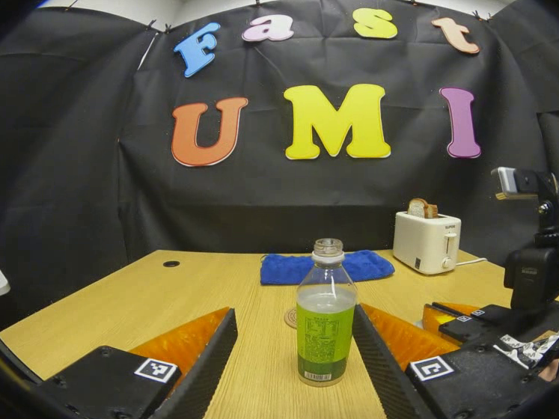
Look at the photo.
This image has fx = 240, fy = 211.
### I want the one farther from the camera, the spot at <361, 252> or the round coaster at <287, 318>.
the spot at <361, 252>

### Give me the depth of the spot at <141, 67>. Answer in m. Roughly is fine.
0.80 m

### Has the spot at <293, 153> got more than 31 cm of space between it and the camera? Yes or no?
yes

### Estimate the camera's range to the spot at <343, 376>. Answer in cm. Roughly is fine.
20 cm

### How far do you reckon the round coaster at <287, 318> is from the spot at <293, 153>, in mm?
547 mm

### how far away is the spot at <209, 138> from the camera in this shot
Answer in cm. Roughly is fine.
76 cm

